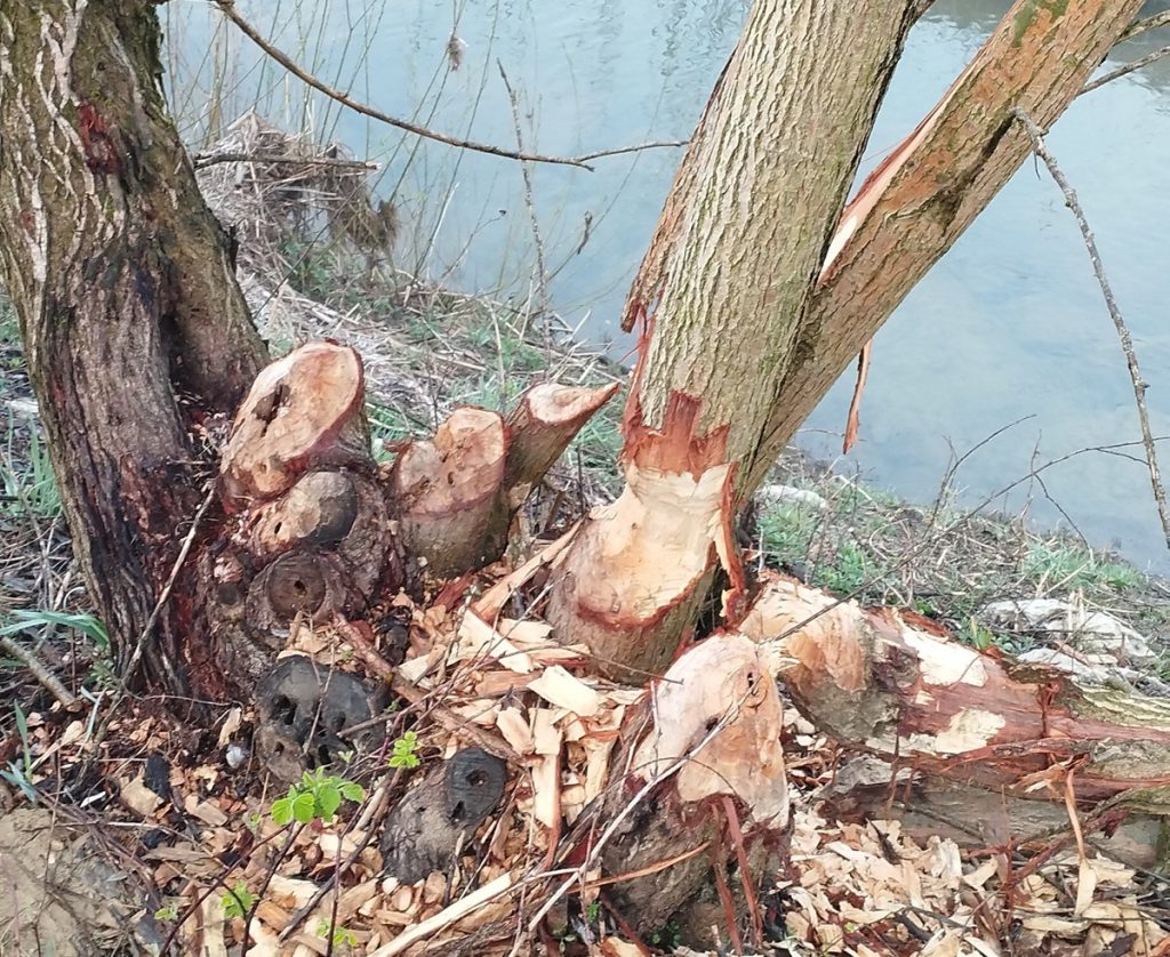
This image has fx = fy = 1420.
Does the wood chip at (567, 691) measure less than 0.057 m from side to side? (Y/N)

Y

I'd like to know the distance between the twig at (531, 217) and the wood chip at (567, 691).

81 cm

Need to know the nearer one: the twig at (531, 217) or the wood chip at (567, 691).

the wood chip

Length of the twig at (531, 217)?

51 cm

